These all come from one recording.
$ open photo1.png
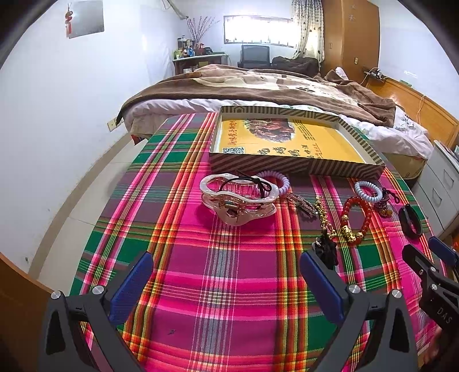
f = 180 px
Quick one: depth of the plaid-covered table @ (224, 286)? It's 152 millimetres away.
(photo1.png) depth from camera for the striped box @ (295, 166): Roughly 246 millimetres.
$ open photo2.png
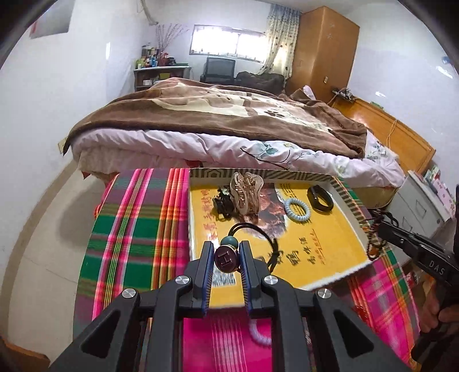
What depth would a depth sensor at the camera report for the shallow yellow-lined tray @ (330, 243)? Roughly 259 millimetres from the viewpoint.
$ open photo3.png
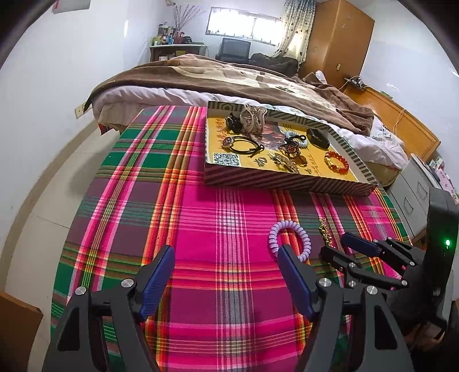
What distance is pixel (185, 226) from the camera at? That's 177 millimetres.
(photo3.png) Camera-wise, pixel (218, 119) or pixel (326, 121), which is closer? Going with pixel (218, 119).
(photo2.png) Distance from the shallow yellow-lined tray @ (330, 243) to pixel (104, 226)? It's about 369 millimetres.
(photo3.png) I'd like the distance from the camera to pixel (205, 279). Roughly 145 millimetres.
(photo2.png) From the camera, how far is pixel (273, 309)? 65 millimetres from the camera.
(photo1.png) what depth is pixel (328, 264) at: Somewhere near 149 millimetres.
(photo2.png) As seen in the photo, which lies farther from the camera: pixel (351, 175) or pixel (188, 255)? pixel (351, 175)
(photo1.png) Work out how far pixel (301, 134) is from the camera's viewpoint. Roughly 344 millimetres.
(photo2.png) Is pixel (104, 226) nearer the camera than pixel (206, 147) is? Yes.
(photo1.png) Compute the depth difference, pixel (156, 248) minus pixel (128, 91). Something like -1083 millimetres.
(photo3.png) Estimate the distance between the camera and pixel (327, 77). It's 1487 millimetres away.
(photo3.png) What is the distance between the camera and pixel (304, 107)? The depth is 770 millimetres.
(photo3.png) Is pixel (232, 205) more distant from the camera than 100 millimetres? Yes.
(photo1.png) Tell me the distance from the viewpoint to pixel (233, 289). 150 millimetres from the camera.
